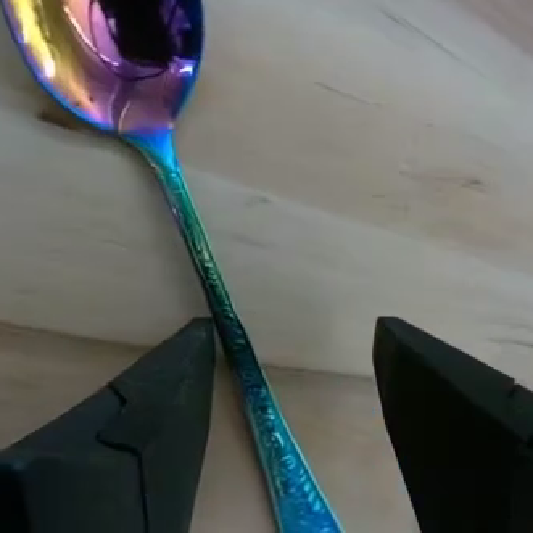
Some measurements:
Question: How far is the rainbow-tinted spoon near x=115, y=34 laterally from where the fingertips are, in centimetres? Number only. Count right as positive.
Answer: -3.2

